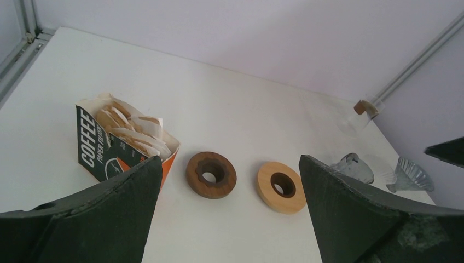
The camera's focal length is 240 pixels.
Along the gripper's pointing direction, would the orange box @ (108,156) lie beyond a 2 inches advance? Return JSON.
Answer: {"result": true}
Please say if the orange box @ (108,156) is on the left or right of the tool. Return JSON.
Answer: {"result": "left"}
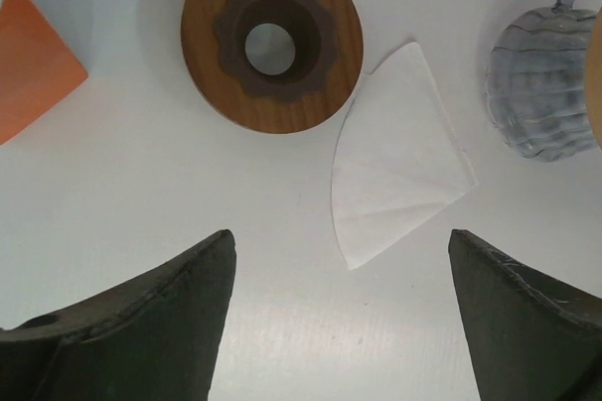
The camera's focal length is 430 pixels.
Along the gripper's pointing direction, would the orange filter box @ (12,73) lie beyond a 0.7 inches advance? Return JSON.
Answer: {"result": true}
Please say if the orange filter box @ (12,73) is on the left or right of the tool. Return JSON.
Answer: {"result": "left"}
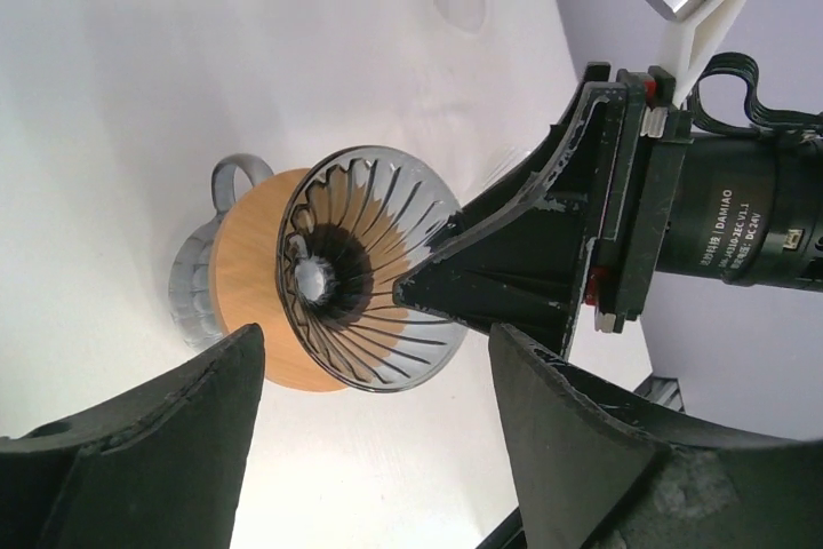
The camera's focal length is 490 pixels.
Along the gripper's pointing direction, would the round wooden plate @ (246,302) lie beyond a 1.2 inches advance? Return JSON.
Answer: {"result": true}
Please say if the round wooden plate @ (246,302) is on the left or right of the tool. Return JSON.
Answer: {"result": "left"}
